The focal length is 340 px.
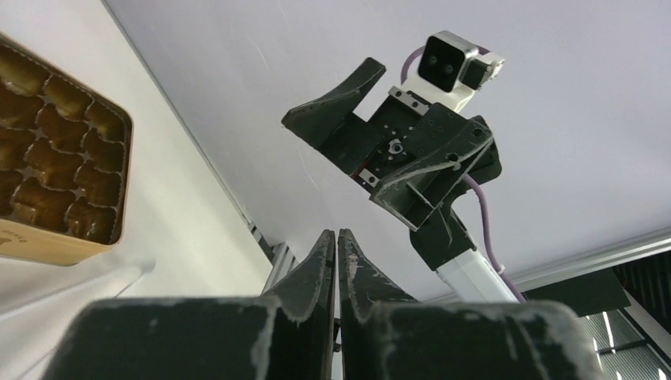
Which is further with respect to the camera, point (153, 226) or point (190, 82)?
point (190, 82)

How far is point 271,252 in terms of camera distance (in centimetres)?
75.0

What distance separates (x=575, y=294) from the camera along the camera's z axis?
84.0 centimetres

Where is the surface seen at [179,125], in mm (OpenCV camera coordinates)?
(-280, -114, 590)

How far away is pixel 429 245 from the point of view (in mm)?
378

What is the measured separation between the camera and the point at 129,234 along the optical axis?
417 mm

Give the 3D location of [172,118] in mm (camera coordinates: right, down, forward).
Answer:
(-288, -124, 580)

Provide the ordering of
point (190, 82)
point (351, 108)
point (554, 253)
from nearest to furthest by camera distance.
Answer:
point (351, 108), point (190, 82), point (554, 253)

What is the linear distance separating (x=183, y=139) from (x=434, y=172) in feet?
1.55

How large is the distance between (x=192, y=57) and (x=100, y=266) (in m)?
0.43

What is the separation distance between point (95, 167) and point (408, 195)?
0.32 metres

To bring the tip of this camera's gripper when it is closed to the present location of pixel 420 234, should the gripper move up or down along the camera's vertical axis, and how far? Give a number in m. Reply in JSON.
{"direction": "down", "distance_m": 0.029}

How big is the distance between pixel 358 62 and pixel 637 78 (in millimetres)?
483

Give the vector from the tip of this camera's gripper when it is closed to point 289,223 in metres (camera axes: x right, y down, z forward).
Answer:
(-0.114, 0.054, 0.620)

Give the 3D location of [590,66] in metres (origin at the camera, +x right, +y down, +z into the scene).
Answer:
(0.430, -0.215, 0.582)

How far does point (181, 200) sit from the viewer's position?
1.725ft

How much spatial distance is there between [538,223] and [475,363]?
799 mm

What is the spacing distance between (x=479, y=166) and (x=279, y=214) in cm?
49.2

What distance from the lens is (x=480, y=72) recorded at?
299mm

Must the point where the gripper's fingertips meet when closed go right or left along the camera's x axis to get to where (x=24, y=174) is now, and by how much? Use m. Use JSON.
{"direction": "left", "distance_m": 0.261}

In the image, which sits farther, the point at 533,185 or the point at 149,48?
the point at 533,185

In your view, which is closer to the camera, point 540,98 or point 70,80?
point 70,80

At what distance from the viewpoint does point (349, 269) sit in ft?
0.32

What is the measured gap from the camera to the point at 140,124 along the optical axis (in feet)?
1.66

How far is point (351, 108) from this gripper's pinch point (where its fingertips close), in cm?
19.3

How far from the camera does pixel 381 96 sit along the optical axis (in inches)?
25.07

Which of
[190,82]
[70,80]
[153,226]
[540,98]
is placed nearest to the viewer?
[70,80]
